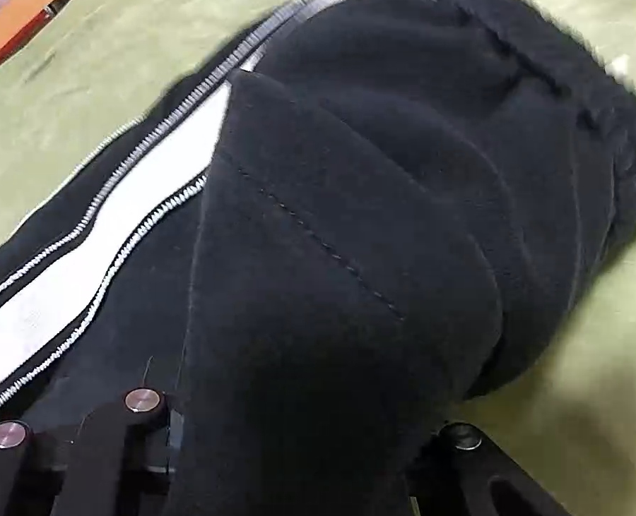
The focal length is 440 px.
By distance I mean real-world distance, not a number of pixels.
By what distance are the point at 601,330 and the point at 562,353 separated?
0.66 inches

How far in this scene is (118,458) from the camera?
0.067 m

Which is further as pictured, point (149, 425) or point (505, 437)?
point (505, 437)

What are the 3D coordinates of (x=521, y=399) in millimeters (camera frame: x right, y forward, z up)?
(69, 130, -48)

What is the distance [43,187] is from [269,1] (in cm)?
25.8

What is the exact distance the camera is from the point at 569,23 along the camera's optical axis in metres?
0.195

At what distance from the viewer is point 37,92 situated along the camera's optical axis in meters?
0.455

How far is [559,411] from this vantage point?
12.3 centimetres

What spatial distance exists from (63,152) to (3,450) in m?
0.347

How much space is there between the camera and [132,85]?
0.344 m

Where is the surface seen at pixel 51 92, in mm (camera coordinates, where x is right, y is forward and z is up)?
(-319, 429, 199)

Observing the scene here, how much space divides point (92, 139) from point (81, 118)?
0.054 meters

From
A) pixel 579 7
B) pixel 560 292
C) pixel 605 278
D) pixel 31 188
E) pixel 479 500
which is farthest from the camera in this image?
pixel 31 188

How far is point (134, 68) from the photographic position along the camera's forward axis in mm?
362

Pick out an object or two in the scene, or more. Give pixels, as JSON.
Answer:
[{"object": "pants", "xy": [355, 232]}]

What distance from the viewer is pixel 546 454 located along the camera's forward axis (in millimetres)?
117

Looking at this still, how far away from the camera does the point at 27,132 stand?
399mm

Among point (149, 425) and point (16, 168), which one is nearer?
point (149, 425)
